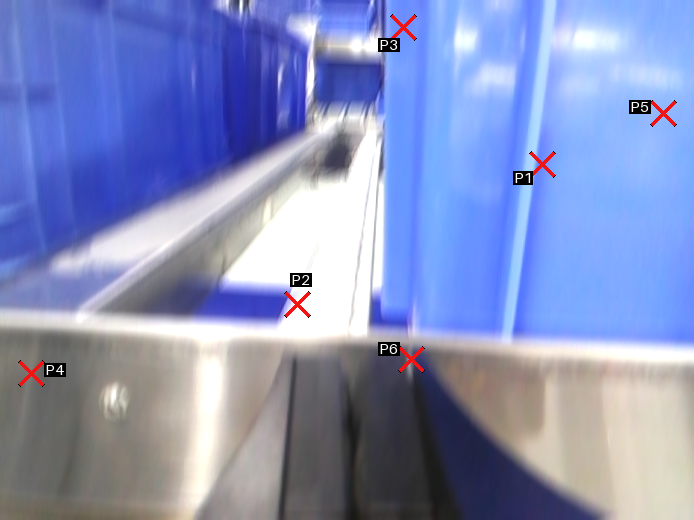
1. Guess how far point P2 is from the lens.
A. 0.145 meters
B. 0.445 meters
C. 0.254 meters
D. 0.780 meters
C
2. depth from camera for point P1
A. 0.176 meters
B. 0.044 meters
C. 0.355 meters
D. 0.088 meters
A
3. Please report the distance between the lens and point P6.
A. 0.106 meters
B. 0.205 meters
A
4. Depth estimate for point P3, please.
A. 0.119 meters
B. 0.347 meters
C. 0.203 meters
C
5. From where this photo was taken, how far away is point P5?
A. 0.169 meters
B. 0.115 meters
A
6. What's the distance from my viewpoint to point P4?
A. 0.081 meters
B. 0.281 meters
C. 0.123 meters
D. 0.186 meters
D
